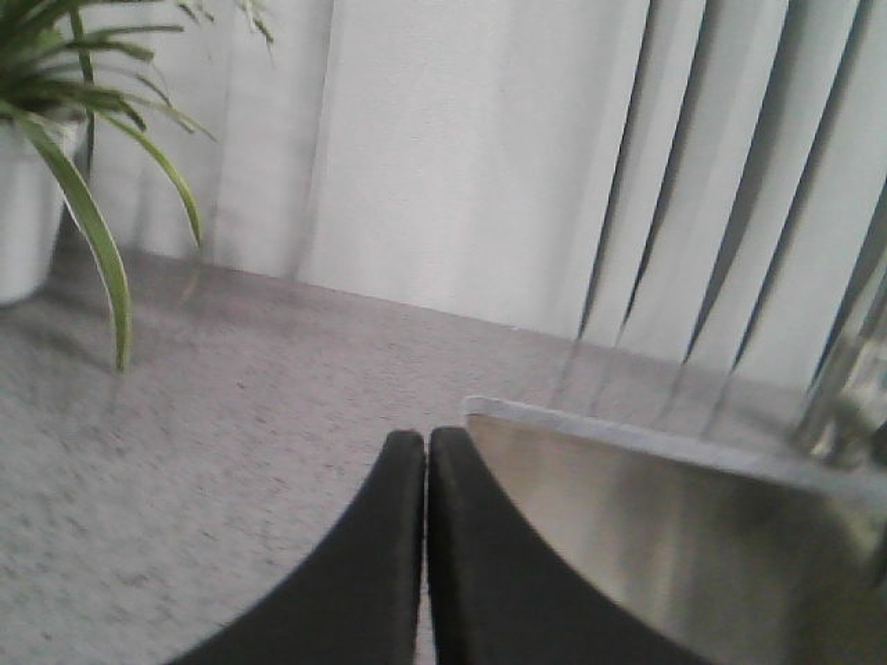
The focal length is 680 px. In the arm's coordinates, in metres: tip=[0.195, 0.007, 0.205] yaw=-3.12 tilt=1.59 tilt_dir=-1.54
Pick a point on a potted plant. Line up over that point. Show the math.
Potted plant: at (42, 151)
Going straight down, the gripper lands: below the picture
Error right in the picture: about -0.213 m
Error up in the picture: about 0.299 m
Picture right, in the arm's axes = (cos(yaw), sin(yaw)) = (cos(-3.12), sin(-3.12)) = (-1.000, -0.022)
Picture up, in the arm's axes = (-sin(yaw), cos(yaw)) = (0.022, -1.000)
Move = error right * picture right + error up * picture up = -0.213 * (-1.000, -0.022) + 0.299 * (0.022, -1.000) = (0.220, -0.294) m
Target = tip + move = (0.195, 0.007) + (0.220, -0.294) = (0.415, -0.287) m
Length of the move = sqrt(0.220^2 + (-0.294)^2) = 0.367 m
Lined up before moving (within 0.02 m)? 0.367 >= 0.02, so no
